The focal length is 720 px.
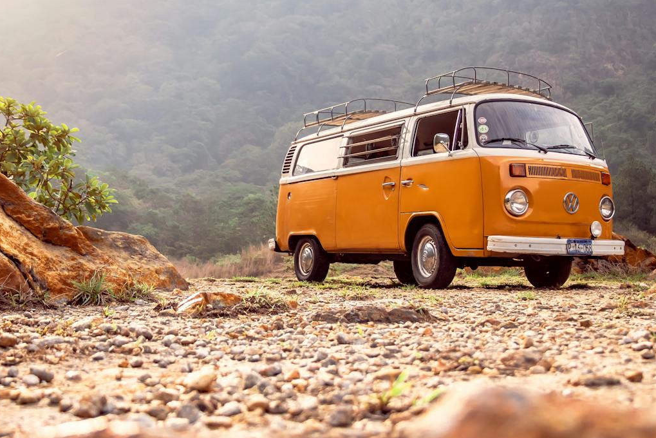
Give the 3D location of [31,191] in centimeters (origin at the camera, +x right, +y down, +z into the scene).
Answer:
(-413, -38, 1007)

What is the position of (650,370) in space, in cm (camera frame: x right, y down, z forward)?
(136, 64, 300)

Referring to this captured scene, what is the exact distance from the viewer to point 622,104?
4705cm

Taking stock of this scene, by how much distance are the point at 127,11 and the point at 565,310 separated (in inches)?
3157

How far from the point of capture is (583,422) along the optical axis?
1.06 m

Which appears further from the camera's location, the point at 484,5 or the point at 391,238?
the point at 484,5

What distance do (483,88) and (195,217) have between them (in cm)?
2631

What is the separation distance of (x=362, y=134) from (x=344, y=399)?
7857 mm

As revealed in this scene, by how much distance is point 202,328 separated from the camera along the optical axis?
499 cm

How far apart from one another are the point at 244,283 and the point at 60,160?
3.24 metres

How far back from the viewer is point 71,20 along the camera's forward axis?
73.5m

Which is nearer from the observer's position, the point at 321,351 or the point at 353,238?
the point at 321,351

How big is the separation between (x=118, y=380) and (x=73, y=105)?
61.3 metres

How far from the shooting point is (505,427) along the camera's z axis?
1.07 meters

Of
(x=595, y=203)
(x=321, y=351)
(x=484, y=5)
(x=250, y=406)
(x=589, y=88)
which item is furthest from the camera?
(x=484, y=5)

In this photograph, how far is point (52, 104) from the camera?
59521mm

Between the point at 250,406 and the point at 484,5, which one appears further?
the point at 484,5

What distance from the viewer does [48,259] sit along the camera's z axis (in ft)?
22.7

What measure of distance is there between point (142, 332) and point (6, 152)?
578 centimetres

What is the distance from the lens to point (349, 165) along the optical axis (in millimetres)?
10501

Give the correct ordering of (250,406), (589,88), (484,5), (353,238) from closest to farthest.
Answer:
(250,406) → (353,238) → (589,88) → (484,5)

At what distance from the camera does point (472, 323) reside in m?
5.00

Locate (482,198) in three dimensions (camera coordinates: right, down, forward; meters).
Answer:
(1.78, -0.23, 8.19)
